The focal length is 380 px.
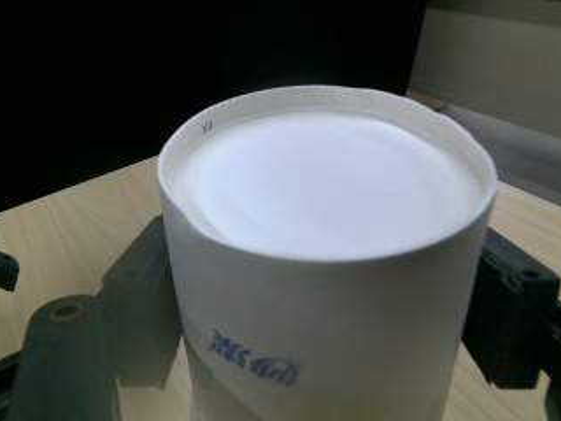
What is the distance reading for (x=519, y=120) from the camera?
1424mm

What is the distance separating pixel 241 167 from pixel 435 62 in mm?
1751

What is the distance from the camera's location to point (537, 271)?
0.228ft

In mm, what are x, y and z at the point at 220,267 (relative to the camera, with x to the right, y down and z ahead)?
(-9, 9, 58)

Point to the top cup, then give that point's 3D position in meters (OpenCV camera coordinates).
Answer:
[319, 264], at (0.005, 0.007, 0.052)

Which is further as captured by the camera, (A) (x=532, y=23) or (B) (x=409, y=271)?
(A) (x=532, y=23)

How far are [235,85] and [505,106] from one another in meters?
1.11

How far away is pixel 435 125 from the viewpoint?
0.261 feet

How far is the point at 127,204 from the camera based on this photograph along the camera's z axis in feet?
1.37

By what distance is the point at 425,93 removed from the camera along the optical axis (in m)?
1.68

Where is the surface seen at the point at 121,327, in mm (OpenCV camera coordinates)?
(-29, 21, 69)

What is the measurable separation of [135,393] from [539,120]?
1.59 meters

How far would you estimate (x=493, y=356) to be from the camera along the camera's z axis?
2.95 inches

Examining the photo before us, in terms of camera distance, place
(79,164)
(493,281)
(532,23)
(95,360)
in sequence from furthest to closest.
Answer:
(532,23) → (79,164) → (493,281) → (95,360)

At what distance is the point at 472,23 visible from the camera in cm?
140.7

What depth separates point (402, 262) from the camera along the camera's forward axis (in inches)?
2.10

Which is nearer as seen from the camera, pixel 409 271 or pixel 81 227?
pixel 409 271

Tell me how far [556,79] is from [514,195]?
1197 mm
